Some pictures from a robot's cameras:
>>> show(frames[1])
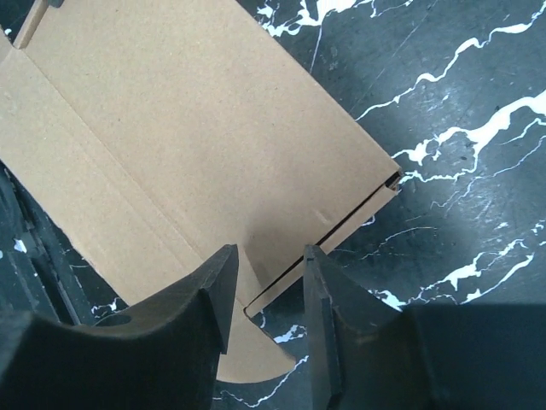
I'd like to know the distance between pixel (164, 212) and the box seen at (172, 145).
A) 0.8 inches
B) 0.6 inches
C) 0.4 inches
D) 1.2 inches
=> D
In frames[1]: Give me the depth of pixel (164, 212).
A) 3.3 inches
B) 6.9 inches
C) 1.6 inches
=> B
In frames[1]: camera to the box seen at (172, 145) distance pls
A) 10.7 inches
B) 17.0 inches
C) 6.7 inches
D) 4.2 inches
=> C
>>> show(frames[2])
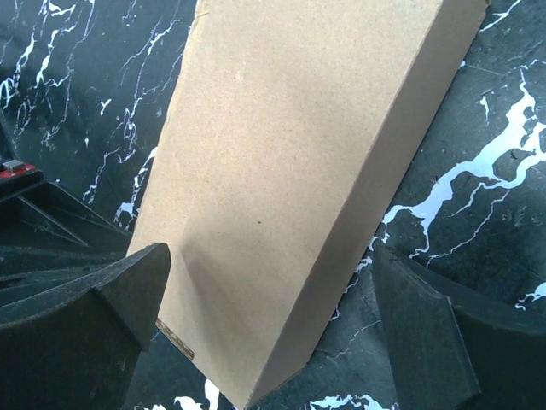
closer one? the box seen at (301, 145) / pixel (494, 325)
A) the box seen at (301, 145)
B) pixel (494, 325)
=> B
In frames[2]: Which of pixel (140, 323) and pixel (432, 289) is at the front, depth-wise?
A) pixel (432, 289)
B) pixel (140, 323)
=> A
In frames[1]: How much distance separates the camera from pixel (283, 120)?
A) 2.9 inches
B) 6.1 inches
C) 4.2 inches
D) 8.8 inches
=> B
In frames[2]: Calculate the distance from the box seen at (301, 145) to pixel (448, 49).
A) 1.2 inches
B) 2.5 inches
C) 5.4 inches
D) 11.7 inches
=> B
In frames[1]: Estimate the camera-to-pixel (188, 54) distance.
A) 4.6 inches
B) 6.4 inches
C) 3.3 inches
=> B
